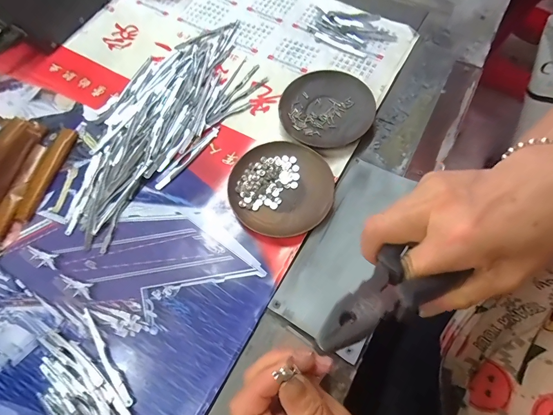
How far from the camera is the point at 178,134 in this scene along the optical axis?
1.246ft

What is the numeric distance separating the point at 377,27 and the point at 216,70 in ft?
0.809

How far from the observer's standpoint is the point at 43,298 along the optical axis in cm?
31.6

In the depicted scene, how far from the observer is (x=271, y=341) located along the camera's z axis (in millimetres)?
291

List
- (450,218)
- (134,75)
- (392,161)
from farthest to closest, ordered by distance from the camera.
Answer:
(134,75) → (392,161) → (450,218)

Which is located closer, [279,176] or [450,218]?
[450,218]

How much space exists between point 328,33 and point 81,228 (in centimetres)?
41.7

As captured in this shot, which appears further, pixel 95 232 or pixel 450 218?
pixel 95 232

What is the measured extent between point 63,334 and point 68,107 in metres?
0.295

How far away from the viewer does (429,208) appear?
18.5 cm

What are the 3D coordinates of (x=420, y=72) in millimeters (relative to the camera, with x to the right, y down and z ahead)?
(197, -184, 410)

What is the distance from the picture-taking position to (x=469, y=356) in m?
0.325

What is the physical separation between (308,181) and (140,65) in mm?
307

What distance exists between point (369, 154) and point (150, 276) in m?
0.285

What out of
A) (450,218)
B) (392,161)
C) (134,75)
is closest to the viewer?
(450,218)

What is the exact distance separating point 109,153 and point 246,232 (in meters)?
0.198

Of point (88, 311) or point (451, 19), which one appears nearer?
point (88, 311)

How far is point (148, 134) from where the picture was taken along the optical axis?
1.212ft

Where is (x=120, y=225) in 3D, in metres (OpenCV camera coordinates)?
(-0.177, 0.021, 0.343)

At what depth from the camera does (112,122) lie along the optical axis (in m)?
0.391

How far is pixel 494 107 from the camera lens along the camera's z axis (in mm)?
1031

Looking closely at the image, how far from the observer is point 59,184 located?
1.199ft

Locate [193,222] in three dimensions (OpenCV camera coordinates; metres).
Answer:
(-0.094, 0.017, 0.340)
